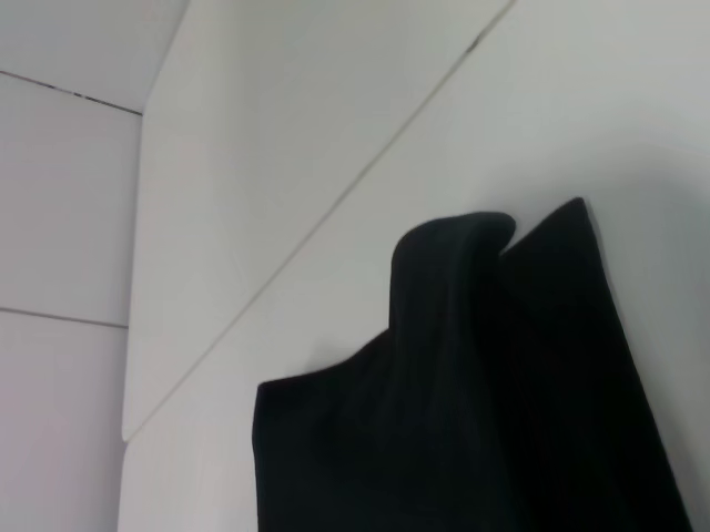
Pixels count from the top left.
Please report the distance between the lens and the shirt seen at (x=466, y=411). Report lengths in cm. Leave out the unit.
28.7
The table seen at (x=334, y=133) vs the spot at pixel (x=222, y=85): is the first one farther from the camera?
Nope.
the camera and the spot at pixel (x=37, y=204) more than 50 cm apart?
Yep.
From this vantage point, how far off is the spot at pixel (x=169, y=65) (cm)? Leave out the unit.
105.5
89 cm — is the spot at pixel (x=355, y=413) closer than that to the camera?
Yep.
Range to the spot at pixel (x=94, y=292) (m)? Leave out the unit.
0.975
